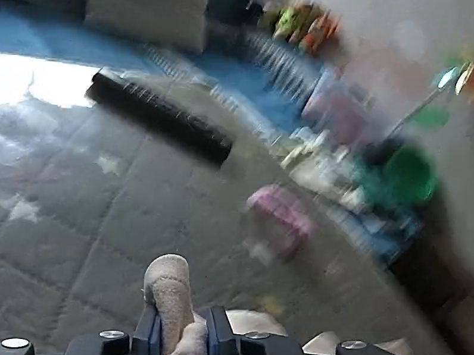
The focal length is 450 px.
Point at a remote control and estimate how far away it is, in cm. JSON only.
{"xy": [109, 87], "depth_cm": 44.7}
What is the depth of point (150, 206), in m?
0.344
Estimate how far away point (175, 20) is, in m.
1.831
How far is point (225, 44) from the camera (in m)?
2.214
